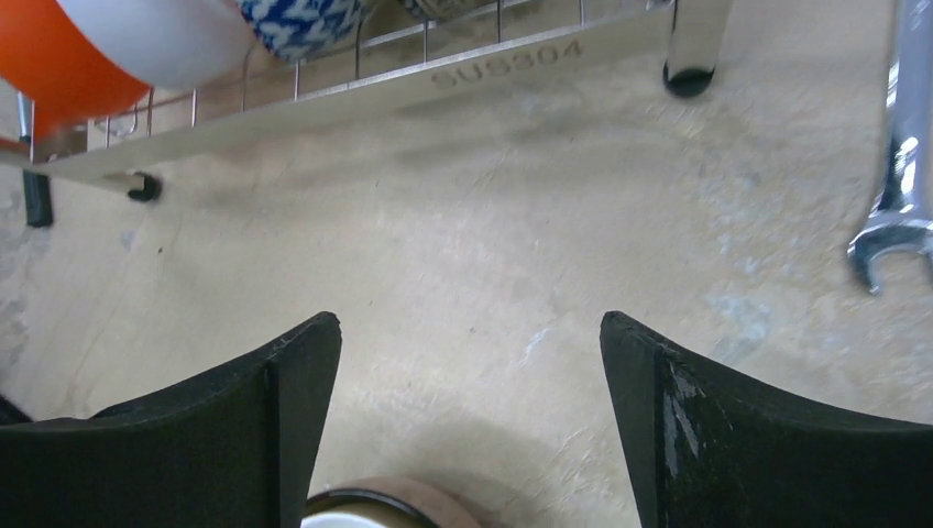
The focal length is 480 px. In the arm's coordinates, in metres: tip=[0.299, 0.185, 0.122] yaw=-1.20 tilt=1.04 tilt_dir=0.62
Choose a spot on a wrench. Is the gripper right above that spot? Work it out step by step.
Wrench: at (899, 224)
Where the gripper would land: (555, 318)
Offset right in the picture ≈ 0.149 m
Offset up in the picture ≈ 0.040 m
Picture right, in the arm's axes = (cos(yaw), sin(yaw)) = (cos(-1.20), sin(-1.20)) = (0.362, -0.932)
Picture up, in the arm's axes = (-sin(yaw), cos(yaw)) = (0.932, 0.362)
Move = offset right × picture right + offset up × picture up = 0.149 × (0.362, -0.932) + 0.040 × (0.932, 0.362) = (0.091, -0.124) m
Target = tip + move = (0.299, 0.185) + (0.091, -0.124) = (0.390, 0.061) m
Distance to move = √(0.091² + (-0.124)²) = 0.154 m
Lined up (within 0.02 m)? 0.154 ≥ 0.02, so no
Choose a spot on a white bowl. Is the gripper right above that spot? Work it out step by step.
White bowl: at (176, 41)
Where the gripper would land: (555, 318)
Offset right in the picture ≈ -0.161 m
Offset up in the picture ≈ 0.135 m
Picture right, in the arm's axes = (cos(yaw), sin(yaw)) = (cos(-1.20), sin(-1.20)) = (0.362, -0.932)
Picture up, in the arm's axes = (-sin(yaw), cos(yaw)) = (0.932, 0.362)
Move = offset right × picture right + offset up × picture up = -0.161 × (0.362, -0.932) + 0.135 × (0.932, 0.362) = (0.068, 0.199) m
Target = tip + move = (0.299, 0.185) + (0.068, 0.199) = (0.367, 0.384) m
Distance to move = √(0.068² + 0.199²) = 0.210 m
Lined up (within 0.02 m)? 0.210 ≥ 0.02, so no
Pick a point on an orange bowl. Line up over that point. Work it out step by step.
Orange bowl: at (76, 85)
Where the gripper would land: (555, 318)
Offset right in the picture ≈ -0.242 m
Offset up in the picture ≈ 0.128 m
Picture right, in the arm's axes = (cos(yaw), sin(yaw)) = (cos(-1.20), sin(-1.20)) = (0.362, -0.932)
Picture up, in the arm's axes = (-sin(yaw), cos(yaw)) = (0.932, 0.362)
Move = offset right × picture right + offset up × picture up = -0.242 × (0.362, -0.932) + 0.128 × (0.932, 0.362) = (0.032, 0.272) m
Target = tip + move = (0.299, 0.185) + (0.032, 0.272) = (0.331, 0.457) m
Distance to move = √(0.032² + 0.272²) = 0.274 m
Lined up before the move (within 0.02 m)? 0.274 ≥ 0.02, so no
